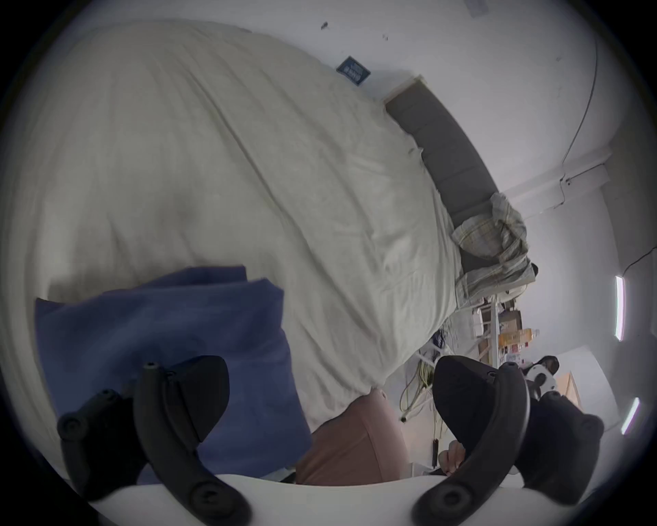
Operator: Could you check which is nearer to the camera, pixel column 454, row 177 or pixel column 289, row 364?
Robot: The nearer one is pixel column 289, row 364.
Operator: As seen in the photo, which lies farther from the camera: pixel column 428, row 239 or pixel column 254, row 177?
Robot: Pixel column 428, row 239 is the farther one.
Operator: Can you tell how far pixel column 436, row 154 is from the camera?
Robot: Pixel column 436, row 154 sits about 0.715 meters away.
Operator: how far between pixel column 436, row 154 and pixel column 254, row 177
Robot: ~0.866 meters
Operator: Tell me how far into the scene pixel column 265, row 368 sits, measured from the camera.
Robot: It's about 0.162 meters away.
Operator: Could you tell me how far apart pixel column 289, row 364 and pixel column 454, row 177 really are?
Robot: Just about 0.896 meters.
